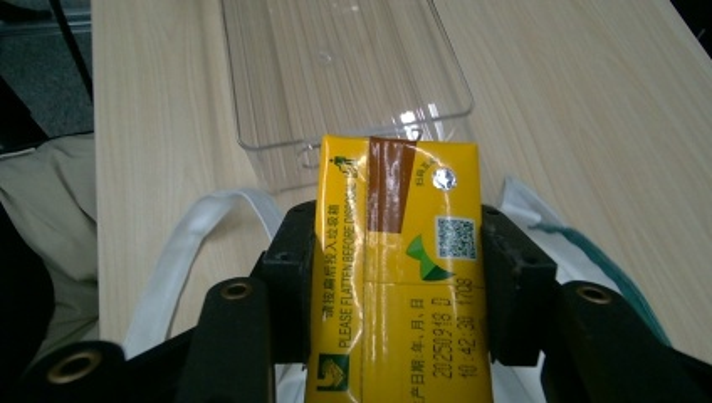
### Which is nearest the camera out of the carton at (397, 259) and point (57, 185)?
the carton at (397, 259)

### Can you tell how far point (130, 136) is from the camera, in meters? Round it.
0.30 m

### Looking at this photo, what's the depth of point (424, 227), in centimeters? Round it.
7 cm

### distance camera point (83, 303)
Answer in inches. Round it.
15 in

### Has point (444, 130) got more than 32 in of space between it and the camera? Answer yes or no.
no

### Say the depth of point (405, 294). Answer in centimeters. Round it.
7 cm

